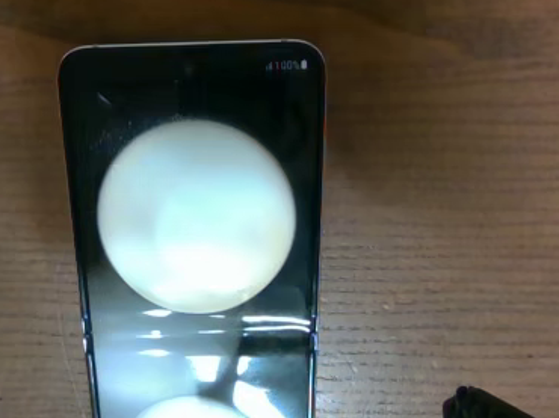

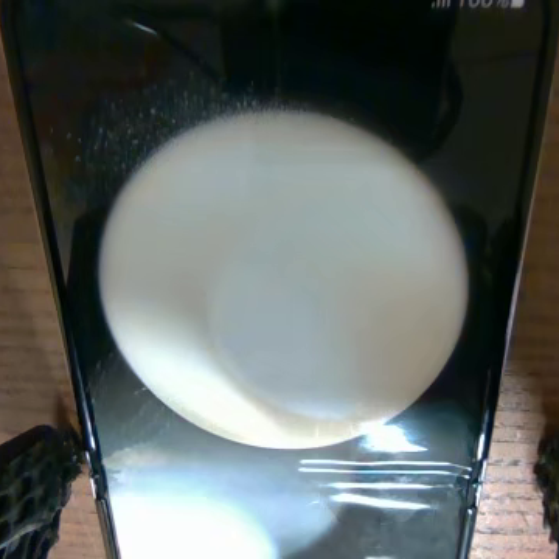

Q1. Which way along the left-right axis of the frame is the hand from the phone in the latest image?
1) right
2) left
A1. 2

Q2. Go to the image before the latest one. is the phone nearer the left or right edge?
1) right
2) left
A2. 2

